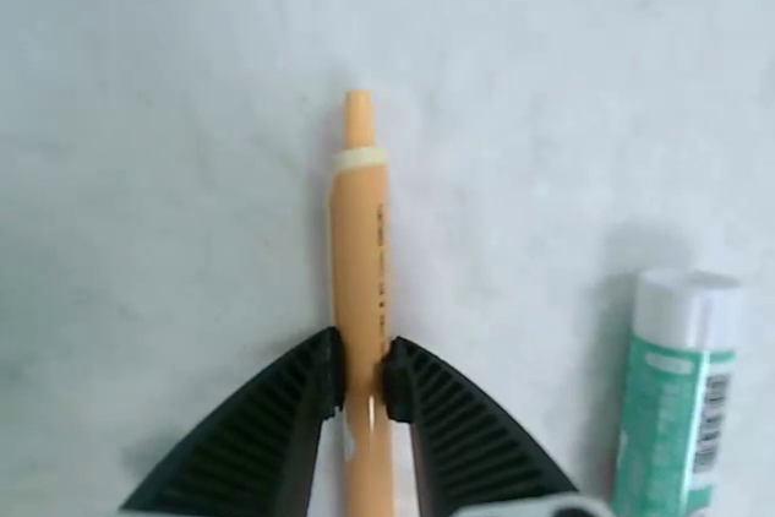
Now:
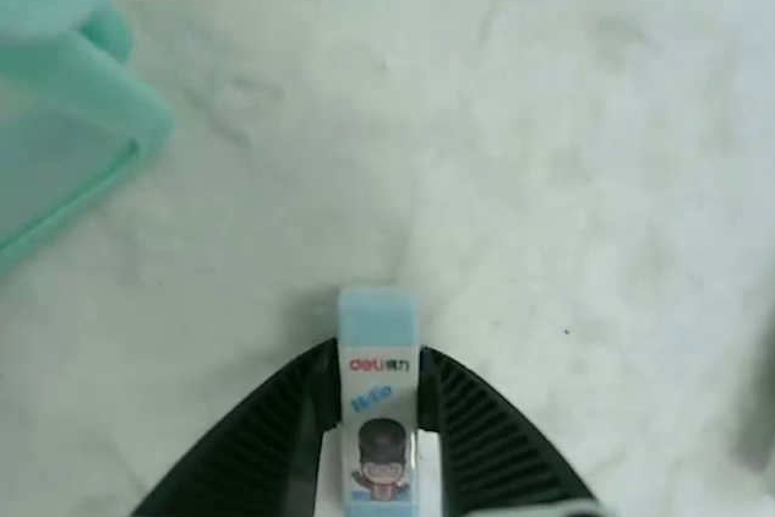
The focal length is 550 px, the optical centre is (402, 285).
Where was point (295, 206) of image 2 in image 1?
[85, 463]
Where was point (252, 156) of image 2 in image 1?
[32, 431]
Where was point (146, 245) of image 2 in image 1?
out of view
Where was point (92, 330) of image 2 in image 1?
out of view
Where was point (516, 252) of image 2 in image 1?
hidden
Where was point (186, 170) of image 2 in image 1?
out of view
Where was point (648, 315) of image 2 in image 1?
hidden
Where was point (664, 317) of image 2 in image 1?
hidden
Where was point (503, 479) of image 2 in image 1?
on the gripper
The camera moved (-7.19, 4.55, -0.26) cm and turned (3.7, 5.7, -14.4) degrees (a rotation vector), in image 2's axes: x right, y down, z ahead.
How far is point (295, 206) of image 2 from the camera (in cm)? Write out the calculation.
Same point in image 1: (85, 463)
Lens distortion: small
Without the rotation = (85, 463) rotated by (-3.7, -5.7, 14.4) degrees = (-43, 417)
Disparity in x = -43 - 295 = -338 px
Pixels from centre = -43 - 402 = -445 px
Depth = (focal length * move right - pixels from centre * move ahead) / disparity = (550 * (-7.19) - (-445) * (-0.26)) / (-338) = (-3954.5 - 115.7) / (-338) = -4070.2 / (-338) = 12.0 cm
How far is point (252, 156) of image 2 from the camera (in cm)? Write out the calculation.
Same point in image 1: (32, 431)
Lens distortion: small
Without the rotation = (32, 431) rotated by (-3.7, -5.7, 14.4) degrees = (-92, 369)
Disparity in x = -92 - 252 = -344 px
Pixels from centre = -92 - 402 = -494 px
Depth = (focal length * move right - pixels from centre * move ahead) / disparity = (550 * (-7.19) - (-494) * (-0.26)) / (-344) = (-3954.5 - 128.44) / (-344) = -4082.94 / (-344) = 11.9 cm
